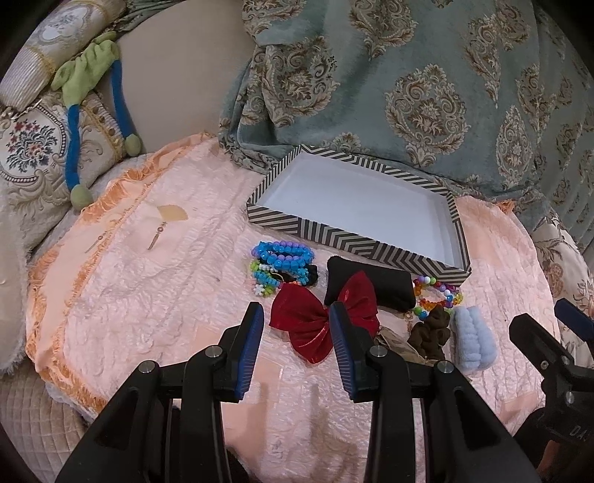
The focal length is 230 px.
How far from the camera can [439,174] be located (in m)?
0.430

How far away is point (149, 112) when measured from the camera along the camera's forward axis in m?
0.499

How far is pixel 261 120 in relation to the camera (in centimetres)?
43.4

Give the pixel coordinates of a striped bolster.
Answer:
(48, 48)

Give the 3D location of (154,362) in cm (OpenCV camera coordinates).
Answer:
(-5.4, 4.3, 6.6)

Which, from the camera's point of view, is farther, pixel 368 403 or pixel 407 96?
pixel 407 96

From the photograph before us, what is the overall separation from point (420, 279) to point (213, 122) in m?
0.602

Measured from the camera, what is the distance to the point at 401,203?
0.384 meters

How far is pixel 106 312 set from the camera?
195 mm

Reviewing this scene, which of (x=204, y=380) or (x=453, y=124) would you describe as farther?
(x=453, y=124)

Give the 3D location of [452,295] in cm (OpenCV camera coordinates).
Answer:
(21.6, 6.4, 26.0)

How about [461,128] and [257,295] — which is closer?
[257,295]

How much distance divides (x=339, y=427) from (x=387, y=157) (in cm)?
47.7

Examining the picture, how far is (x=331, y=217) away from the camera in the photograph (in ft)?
1.126

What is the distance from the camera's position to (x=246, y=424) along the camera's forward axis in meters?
0.153

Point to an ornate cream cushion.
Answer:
(33, 148)

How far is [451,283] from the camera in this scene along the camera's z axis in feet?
0.865

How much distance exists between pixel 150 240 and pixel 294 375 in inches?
10.83

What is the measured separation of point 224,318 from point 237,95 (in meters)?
0.457
